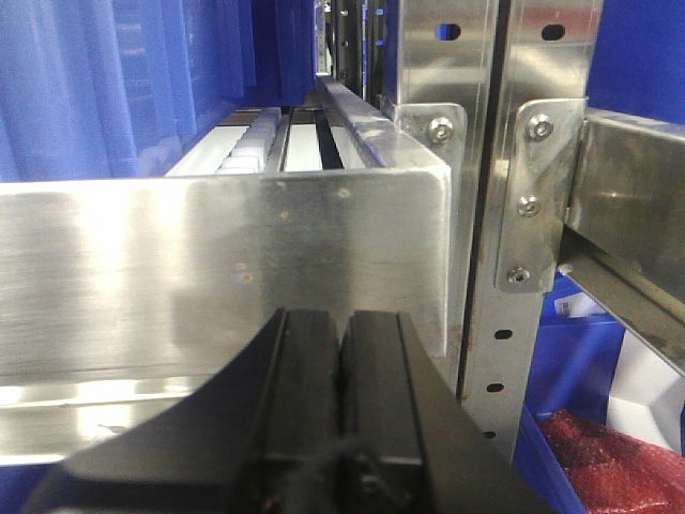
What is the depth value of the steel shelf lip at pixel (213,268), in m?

0.174 metres

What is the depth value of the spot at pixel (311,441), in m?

0.072 metres

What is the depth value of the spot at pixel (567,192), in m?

0.304 metres

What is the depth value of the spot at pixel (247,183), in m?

0.168 metres

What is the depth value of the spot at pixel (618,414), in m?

0.975 metres

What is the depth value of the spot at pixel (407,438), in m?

0.071 metres

